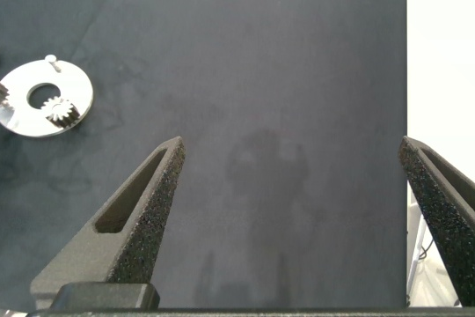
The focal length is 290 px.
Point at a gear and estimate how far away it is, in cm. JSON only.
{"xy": [59, 108], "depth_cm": 42.9}
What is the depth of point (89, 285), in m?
0.065
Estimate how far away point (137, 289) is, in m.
0.064
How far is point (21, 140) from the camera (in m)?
0.435
